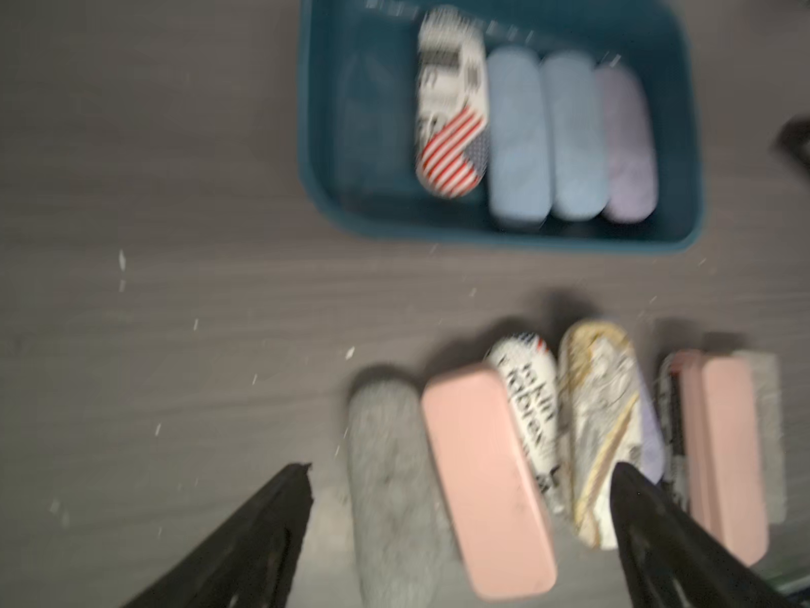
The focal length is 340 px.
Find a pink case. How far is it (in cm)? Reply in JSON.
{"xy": [500, 522], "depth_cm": 25.6}
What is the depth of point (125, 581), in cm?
22.7
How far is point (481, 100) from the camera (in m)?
0.295
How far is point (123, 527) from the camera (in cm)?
23.0
